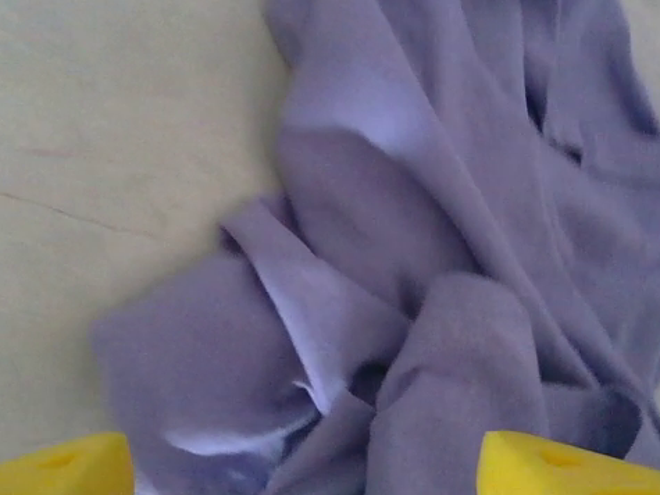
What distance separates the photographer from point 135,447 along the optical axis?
164 mm

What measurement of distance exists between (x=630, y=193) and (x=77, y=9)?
269mm

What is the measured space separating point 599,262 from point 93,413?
0.23m

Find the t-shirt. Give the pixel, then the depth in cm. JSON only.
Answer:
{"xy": [462, 239], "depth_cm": 20.1}

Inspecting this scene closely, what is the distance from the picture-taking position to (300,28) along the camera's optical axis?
0.675 feet

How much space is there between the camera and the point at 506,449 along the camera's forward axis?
8.4cm

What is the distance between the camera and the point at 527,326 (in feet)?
0.60

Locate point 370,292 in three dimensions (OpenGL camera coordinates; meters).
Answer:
(0.014, -0.016, -0.196)

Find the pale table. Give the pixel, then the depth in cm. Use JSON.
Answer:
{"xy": [45, 100], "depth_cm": 18.6}

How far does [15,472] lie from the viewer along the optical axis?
0.240 ft

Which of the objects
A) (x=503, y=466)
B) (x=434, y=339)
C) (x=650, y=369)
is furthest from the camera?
(x=650, y=369)

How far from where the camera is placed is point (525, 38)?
0.26 meters

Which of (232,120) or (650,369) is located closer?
(232,120)

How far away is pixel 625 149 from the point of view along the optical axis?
0.956ft

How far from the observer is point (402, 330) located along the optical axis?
0.20 metres

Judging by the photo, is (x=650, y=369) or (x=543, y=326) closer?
(x=543, y=326)

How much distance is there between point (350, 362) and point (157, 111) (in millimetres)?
117

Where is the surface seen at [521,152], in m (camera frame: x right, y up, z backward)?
(0.075, 0.037, -0.219)

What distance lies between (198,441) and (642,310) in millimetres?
210
